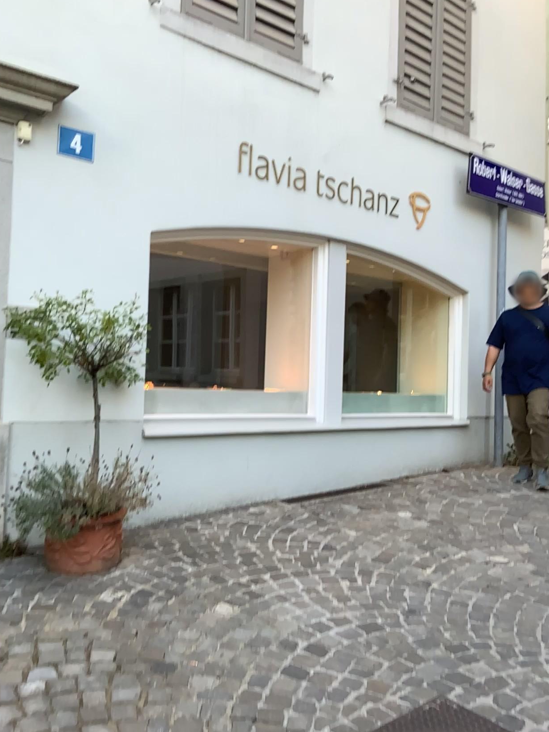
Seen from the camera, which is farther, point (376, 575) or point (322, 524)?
point (322, 524)

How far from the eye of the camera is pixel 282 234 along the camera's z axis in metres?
4.76

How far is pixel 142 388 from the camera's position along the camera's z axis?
13.1ft

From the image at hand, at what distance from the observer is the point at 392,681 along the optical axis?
8.02 feet

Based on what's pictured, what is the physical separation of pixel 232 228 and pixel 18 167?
1.37 m

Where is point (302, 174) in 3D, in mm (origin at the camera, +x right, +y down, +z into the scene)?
(195, -1332, 4929)

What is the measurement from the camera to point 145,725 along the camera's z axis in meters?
2.11

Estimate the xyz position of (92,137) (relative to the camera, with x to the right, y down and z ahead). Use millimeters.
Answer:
(-1006, -1260, 3913)

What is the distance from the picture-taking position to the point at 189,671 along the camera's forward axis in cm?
244

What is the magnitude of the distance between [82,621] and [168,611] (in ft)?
1.13

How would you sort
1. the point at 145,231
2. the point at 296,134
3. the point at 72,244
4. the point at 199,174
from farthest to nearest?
the point at 296,134
the point at 199,174
the point at 145,231
the point at 72,244

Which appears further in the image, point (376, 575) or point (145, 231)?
point (145, 231)

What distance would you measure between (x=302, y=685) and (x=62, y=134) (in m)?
2.96

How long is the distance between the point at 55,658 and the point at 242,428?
232 centimetres

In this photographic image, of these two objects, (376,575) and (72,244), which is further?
(72,244)

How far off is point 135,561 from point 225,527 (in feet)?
2.31

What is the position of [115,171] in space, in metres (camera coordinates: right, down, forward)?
(-0.90, -1.10, 4.01)

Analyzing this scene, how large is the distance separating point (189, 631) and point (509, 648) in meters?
1.23

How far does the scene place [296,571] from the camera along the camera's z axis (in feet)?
11.5

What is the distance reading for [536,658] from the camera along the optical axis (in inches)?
106

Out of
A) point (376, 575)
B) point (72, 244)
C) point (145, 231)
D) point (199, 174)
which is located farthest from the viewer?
point (199, 174)

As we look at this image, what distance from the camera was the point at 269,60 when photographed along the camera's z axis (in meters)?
4.78

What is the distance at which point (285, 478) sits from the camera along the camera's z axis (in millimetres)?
4856
